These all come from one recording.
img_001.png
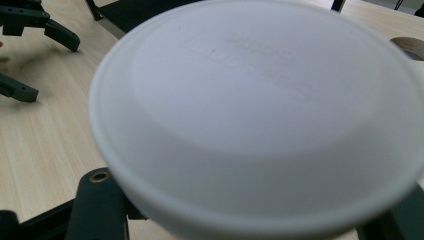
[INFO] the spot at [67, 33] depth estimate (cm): 26.8
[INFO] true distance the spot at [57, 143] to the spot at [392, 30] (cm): 40.2
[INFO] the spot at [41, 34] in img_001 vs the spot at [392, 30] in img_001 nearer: spot at [392, 30] in img_001
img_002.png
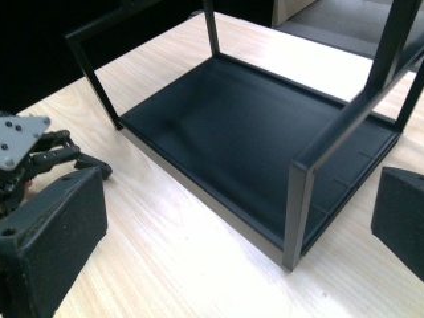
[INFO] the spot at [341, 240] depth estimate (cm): 24.6
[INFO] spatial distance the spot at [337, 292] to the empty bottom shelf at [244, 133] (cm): 18.3
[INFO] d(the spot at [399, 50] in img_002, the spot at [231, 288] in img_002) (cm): 20.1
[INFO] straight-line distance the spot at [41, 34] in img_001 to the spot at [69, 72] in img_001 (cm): 12.7
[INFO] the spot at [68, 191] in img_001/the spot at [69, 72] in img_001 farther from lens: spot at [69, 72] in img_001
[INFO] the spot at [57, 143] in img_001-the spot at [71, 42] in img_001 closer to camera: spot at [57, 143] in img_001
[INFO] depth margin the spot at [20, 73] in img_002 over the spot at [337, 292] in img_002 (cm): 93.7
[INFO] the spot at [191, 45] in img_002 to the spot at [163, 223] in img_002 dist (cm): 36.3
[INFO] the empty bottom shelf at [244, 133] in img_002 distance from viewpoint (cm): 33.1
